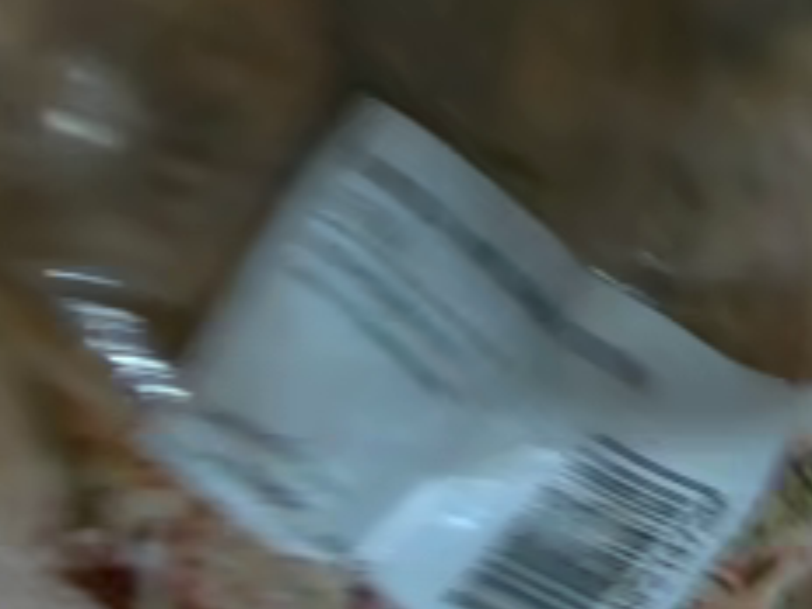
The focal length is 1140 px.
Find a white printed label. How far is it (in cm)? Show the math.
Pixel: (463, 428)
Edges: (245, 270), (706, 569)
Size in pixels = sqrt((706 - 245)^2 + (569 - 270)^2) = 549 px
Physical size: about 4.8 cm
Distance = focal length * physical size / size in pixels = 1140 * 4.8 / 549 = 10.0 cm
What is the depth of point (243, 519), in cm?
10.6
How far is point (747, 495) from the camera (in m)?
0.10
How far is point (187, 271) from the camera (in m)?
0.10
